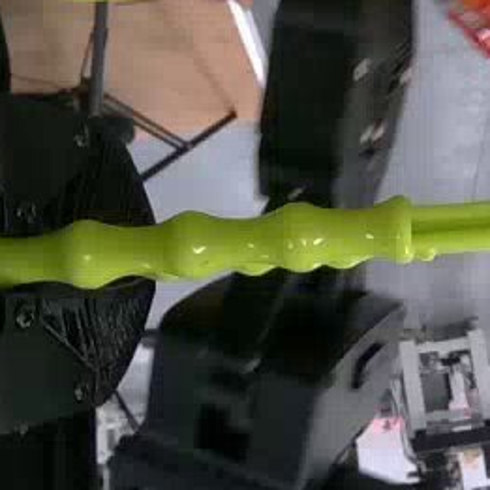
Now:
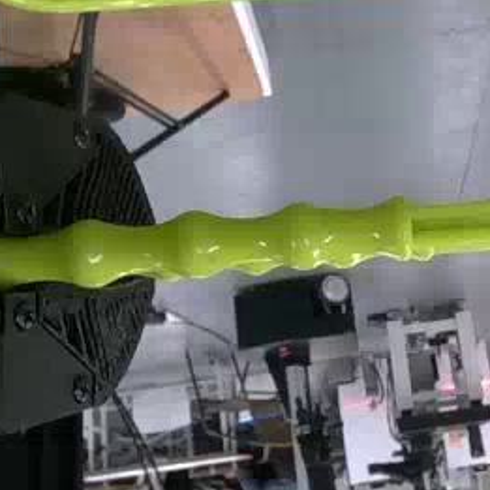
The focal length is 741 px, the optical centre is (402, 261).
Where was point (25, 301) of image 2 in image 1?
on the gripper
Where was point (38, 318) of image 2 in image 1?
on the gripper
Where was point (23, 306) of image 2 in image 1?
on the gripper
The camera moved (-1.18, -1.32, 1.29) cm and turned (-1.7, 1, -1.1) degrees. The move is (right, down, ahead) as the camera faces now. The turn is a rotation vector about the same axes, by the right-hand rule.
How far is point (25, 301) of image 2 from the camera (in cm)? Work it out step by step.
Same point in image 1: it moves with the camera, so can't triangulate
Depth by eye ~ 15.2 cm
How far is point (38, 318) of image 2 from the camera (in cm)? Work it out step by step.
Same point in image 1: it moves with the camera, so can't triangulate
Depth by eye ~ 15.4 cm
